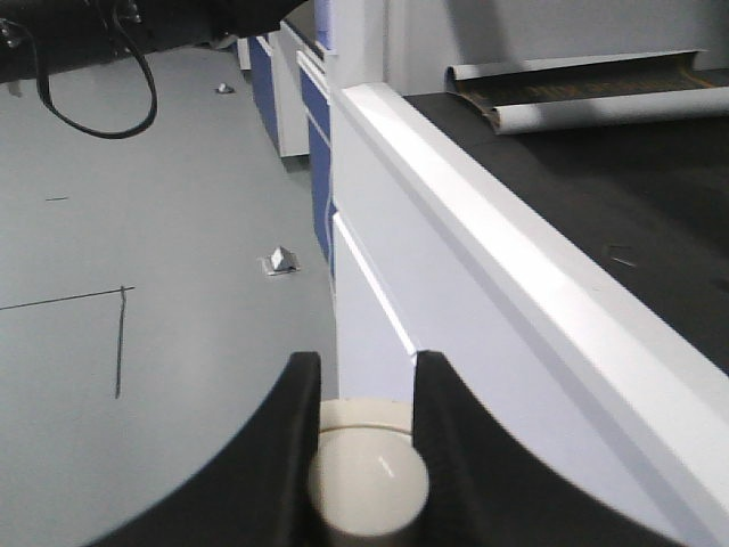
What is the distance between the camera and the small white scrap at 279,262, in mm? about 1775 mm
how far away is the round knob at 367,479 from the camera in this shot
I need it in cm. about 7.3 cm
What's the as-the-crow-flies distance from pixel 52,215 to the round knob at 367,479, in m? about 2.274 m
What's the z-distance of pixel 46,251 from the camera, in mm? about 1842 mm
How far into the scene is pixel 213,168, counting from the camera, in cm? about 244.9 cm
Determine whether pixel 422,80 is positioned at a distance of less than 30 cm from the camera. no
